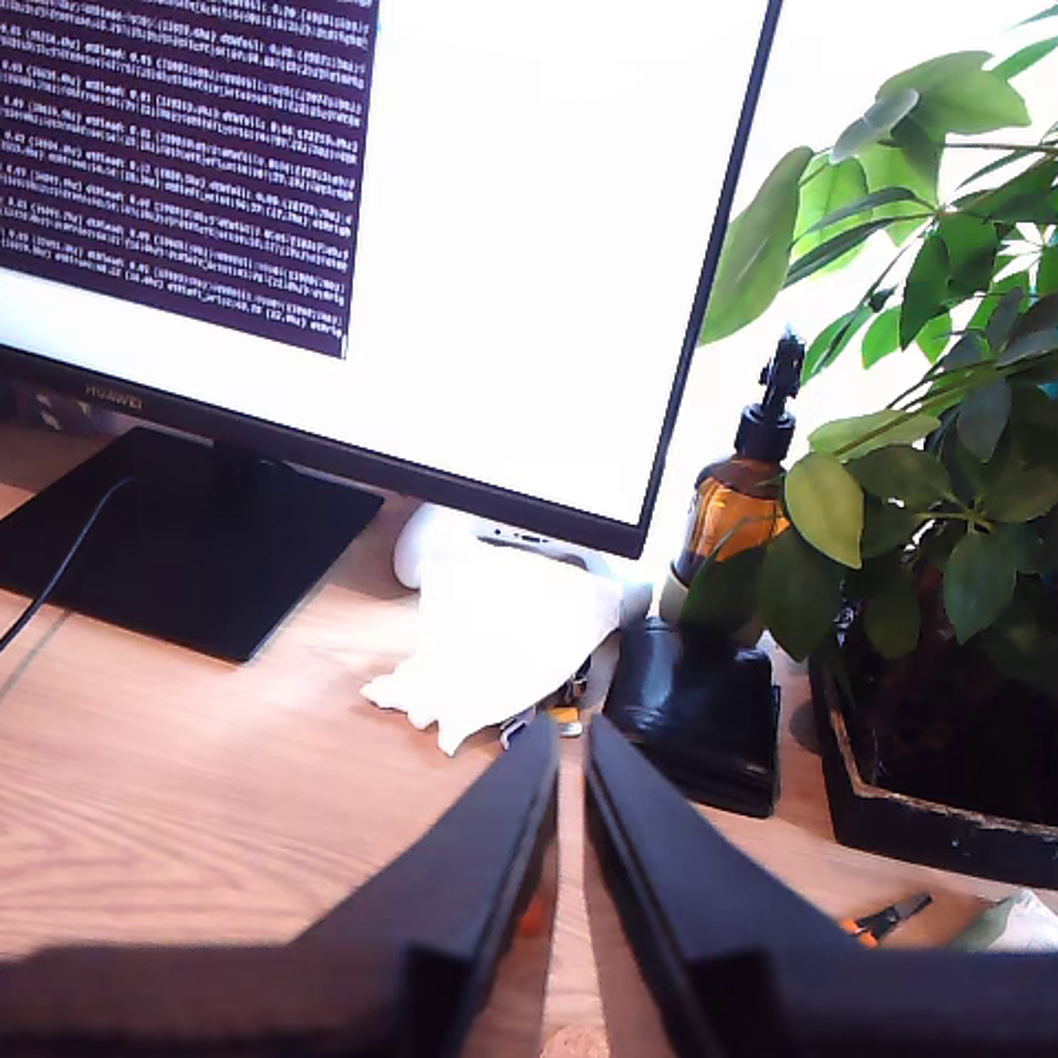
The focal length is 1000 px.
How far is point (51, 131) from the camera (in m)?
0.457
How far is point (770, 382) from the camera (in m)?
0.525
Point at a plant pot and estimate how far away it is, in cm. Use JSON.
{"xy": [895, 825], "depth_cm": 47.5}
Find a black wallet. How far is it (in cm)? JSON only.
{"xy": [695, 699], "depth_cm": 52.5}
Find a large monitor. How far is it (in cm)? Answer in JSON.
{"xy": [391, 243], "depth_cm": 43.9}
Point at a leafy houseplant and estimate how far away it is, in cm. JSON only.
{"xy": [1028, 527], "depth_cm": 39.1}
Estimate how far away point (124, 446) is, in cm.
67.5
